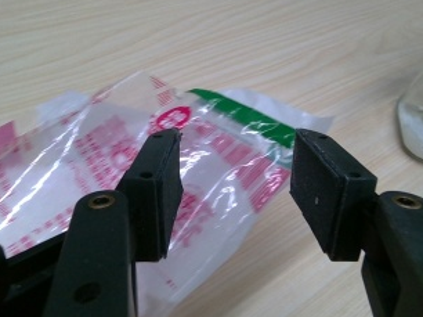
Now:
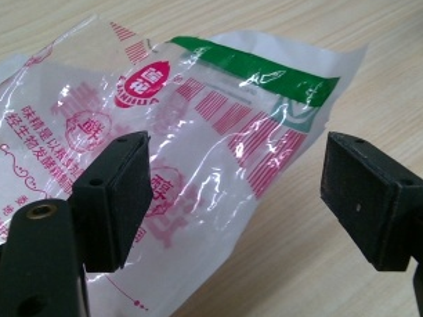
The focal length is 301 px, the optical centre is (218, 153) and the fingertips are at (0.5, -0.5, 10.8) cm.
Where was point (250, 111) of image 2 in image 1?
[252, 150]
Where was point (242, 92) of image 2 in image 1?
[245, 136]
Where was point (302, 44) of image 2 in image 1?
[291, 107]
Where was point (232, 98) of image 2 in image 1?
[238, 140]
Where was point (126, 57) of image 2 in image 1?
[156, 100]
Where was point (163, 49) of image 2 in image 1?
[184, 96]
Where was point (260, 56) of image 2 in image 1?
[260, 111]
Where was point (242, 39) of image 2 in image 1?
[246, 97]
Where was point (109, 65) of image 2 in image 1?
[144, 106]
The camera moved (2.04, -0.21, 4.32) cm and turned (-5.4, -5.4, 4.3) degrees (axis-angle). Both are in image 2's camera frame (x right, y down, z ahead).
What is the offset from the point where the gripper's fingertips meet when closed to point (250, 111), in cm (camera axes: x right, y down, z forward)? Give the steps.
Match in image 1: (252, 150)
Lens distortion: small
Corrected for the turn = (252, 150) rotated by (5.4, 5.4, -4.3) degrees = (280, 118)
Disparity in x = 280 − 250 = 30 px
Pixels from centre = 280 − 218 = 62 px
Depth = (focal length × move right − pixels from centre × move ahead) / disparity = (301 × 2.04 − 62 × 4.32) / 30 = (614.04 − 267.84) / 30 = 346.2 / 30 = 11.5 cm
Right of the camera = (x − centre x) × depth / focal length = (250 − 218) × 11.5 / 301 = 1.2 cm
Down from the camera = (y − centre y) × depth / focal length = (111 − 153) × 11.5 / 301 = -1.6 cm
From the fingertips = (right, down, depth) − fingertips = (1.2, -1.6, 11.5) − (0.5, -0.5, 10.8) = (0.7, -1.1, 0.7) cm
Between the fingers? maybe
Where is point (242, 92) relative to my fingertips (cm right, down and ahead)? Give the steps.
Match in image 1: (245, 136)
Lens distortion: small
Corrected for the turn = (245, 136) rotated by (5.4, 5.4, -4.3) degrees = (272, 104)
Disparity in x = 272 − 242 = 30 px
Pixels from centre = 272 − 218 = 54 px
Depth = (focal length × move right − pixels from centre × move ahead) / disparity = (301 × 2.04 − 54 × 4.32) / 30 = (614.04 − 233.28) / 30 = 380.76 / 30 = 12.7 cm
Right of the camera = (x − centre x) × depth / focal length = (242 − 218) × 12.7 / 301 = 1.0 cm
Down from the camera = (y − centre y) × depth / focal length = (92 − 153) × 12.7 / 301 = -2.6 cm
From the fingertips = (right, down, depth) − fingertips = (1.0, -2.6, 12.7) − (0.5, -0.5, 10.8) = (0.5, -2.1, 1.9) cm
Between the fingers? no
